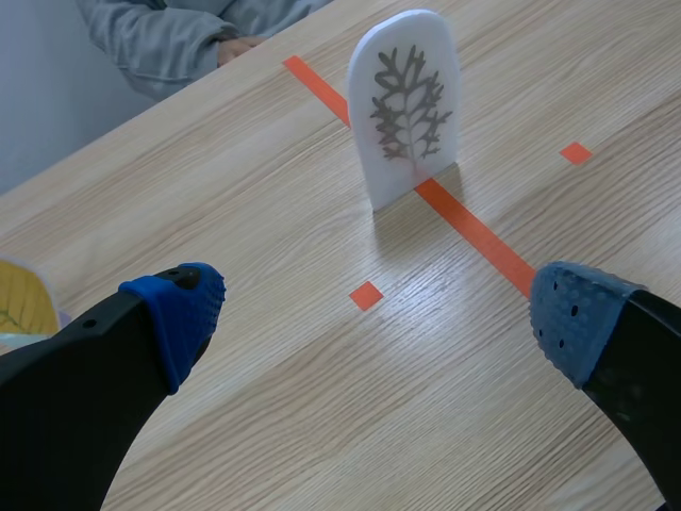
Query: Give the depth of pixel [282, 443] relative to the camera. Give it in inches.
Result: Around 11.4 in
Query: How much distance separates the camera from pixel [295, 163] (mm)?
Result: Around 420 mm
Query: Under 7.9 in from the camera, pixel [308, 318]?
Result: Nope
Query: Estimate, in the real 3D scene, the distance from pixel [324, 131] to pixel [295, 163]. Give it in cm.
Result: Around 4.8 cm
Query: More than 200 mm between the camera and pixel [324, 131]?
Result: Yep
